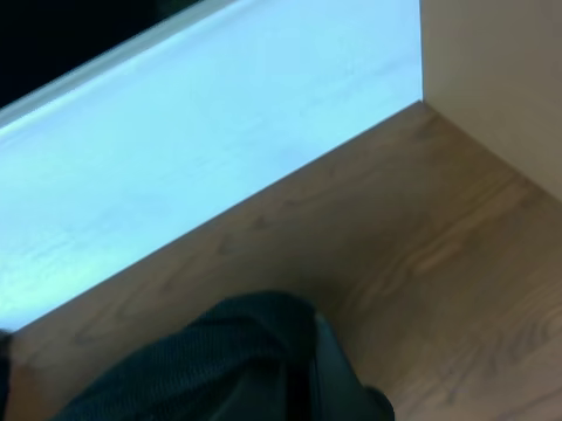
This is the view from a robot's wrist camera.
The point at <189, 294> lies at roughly seven hundred forty-five millimetres from the camera.
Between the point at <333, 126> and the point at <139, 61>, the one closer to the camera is the point at <139, 61>.
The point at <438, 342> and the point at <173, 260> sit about five hundred thirty-four millimetres from each other.
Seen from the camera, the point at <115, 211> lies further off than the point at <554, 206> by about one hundred thirteen millimetres.
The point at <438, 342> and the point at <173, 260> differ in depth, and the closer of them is the point at <438, 342>.
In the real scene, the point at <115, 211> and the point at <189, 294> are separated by two hundred nine millimetres, point to point.
